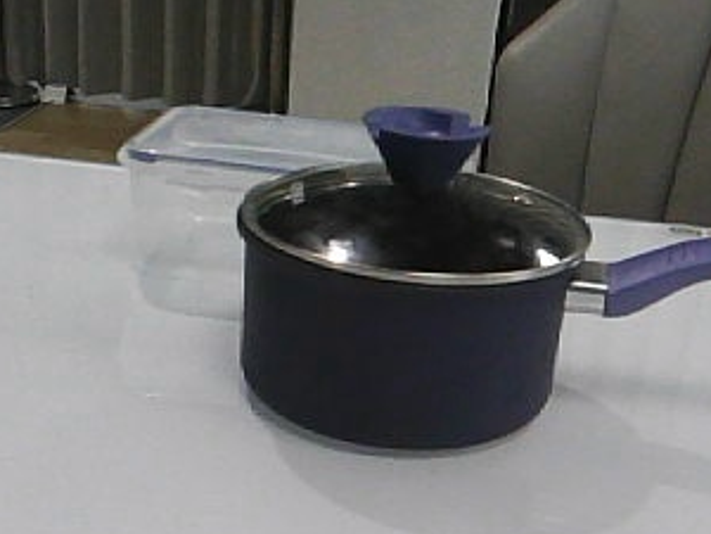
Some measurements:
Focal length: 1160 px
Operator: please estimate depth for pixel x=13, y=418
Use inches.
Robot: Approximately 21.2 inches
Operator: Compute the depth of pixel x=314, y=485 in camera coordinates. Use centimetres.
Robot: Approximately 50.8 centimetres
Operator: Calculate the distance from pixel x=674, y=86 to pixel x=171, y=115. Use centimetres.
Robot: Approximately 100.9 centimetres
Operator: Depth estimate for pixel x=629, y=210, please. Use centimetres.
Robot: Approximately 163.5 centimetres
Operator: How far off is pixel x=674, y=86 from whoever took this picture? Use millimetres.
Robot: Approximately 1602 millimetres
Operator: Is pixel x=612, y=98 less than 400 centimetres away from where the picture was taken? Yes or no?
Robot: Yes
